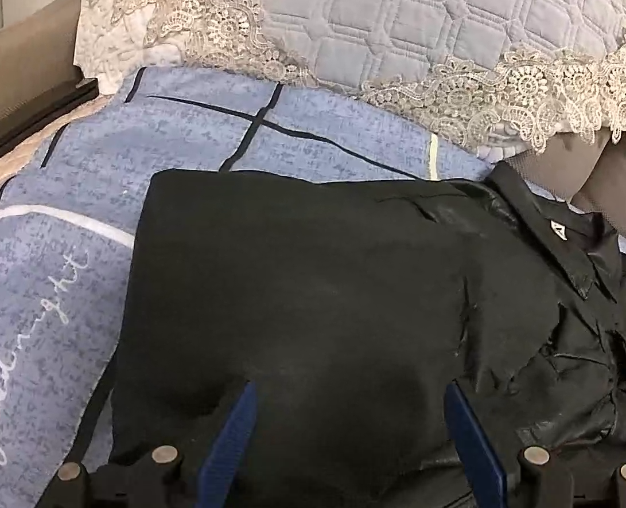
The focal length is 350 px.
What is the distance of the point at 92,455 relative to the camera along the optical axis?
0.336 ft

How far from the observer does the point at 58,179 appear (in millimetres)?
200

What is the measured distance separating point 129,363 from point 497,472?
13.4 cm

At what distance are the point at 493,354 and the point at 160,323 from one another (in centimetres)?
15.4

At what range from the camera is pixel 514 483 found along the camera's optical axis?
0.06 m

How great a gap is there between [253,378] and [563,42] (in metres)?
0.42

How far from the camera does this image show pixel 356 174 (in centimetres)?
27.1

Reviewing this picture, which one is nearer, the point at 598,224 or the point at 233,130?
the point at 233,130

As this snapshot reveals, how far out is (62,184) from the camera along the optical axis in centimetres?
19.6

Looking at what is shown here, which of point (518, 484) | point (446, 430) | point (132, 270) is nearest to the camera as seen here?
point (518, 484)

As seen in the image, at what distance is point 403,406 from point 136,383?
0.11m

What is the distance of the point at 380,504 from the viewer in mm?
107

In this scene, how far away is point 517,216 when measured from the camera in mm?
277

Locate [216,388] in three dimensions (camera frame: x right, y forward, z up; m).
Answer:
(-0.038, 0.125, -0.050)

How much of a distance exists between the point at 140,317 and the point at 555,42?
42.8 cm

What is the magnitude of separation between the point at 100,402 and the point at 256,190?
5.65 inches

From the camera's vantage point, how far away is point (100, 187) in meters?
0.20

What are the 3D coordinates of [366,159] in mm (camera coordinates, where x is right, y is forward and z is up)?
(44, 296, 82)

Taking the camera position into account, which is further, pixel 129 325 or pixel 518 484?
pixel 129 325

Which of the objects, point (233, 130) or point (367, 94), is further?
point (367, 94)

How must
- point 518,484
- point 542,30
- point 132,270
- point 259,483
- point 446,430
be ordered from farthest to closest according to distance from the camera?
point 542,30 > point 132,270 > point 446,430 > point 259,483 > point 518,484

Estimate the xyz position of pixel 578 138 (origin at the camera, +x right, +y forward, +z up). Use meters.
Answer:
(0.303, 0.314, 0.147)

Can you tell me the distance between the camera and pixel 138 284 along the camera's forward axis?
151 mm
